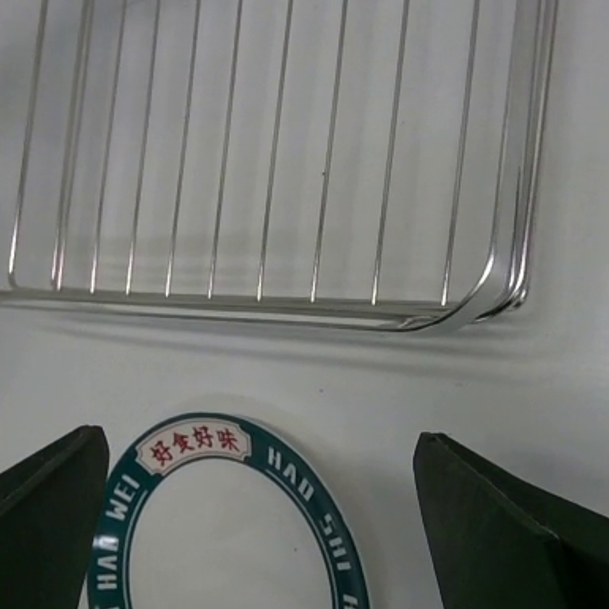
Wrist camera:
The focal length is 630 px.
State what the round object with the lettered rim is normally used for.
It looks like a plate, which is normally used for serving food.
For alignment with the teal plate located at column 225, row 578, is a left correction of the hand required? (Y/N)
Y
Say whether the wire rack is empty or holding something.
The visible part of the wire rack is empty.
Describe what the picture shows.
A metal wire rack and a white plate with a dark teal lettered rim sit on a pale surface, with two dark gripper fingers at the lower edges of the view.
